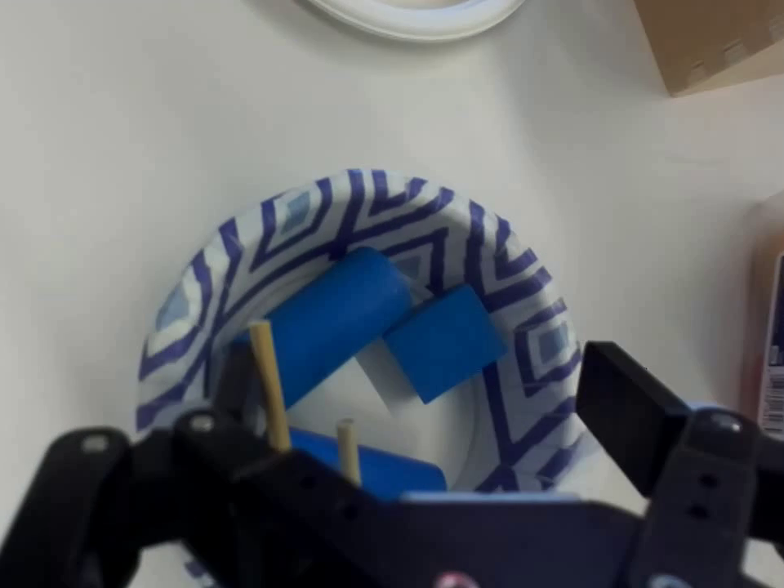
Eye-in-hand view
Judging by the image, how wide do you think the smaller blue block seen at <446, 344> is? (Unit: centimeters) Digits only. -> 4
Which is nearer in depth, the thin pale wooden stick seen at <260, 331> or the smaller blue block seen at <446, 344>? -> thin pale wooden stick
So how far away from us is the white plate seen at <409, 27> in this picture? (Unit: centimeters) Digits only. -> 24
